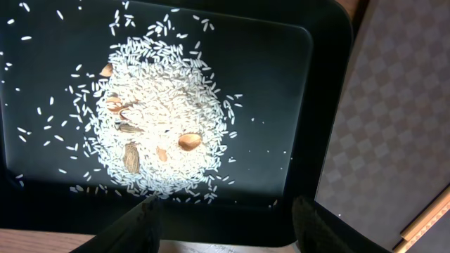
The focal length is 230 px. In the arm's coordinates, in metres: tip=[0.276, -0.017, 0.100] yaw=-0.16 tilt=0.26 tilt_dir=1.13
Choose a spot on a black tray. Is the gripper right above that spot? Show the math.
Black tray: pixel (282, 53)
Going straight down, the gripper lands at: (216, 141)
Error right in the picture ≈ 0.054 m
Error up in the picture ≈ 0.075 m
Picture right, in the arm's axes = (cos(yaw), sin(yaw)) = (cos(-0.16), sin(-0.16)) = (0.987, -0.159)
Picture up, in the arm's axes = (-sin(yaw), cos(yaw)) = (0.159, 0.987)
Move = error right × picture right + error up × picture up = 0.054 × (0.987, -0.159) + 0.075 × (0.159, 0.987) = (0.065, 0.065) m
Target = tip + move = (0.276, -0.017) + (0.065, 0.065) = (0.341, 0.048) m
Length of the move = √(0.065² + 0.065²) = 0.092 m
Lined up (within 0.02 m)? 0.092 ≥ 0.02, so no
